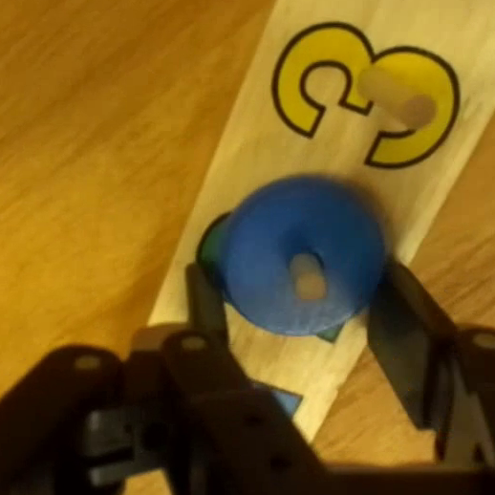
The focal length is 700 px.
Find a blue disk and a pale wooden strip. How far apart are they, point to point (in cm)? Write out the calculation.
Blue disk: at (303, 232), depth ≈ 16.2 cm
Pale wooden strip: at (379, 1), depth ≈ 15.6 cm
Gap in the image plane ≈ 5.4 cm
Depth gap = 16.2 - 15.6 = 0.6 cm
Total distance = sqrt(gap in the image plane^2 + depth gap^2) = sqrt(5.4^2 + 0.6^2) = 5.4 cm
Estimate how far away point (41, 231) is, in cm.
18.0
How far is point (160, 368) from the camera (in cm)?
12.5
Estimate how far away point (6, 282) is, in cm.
18.6
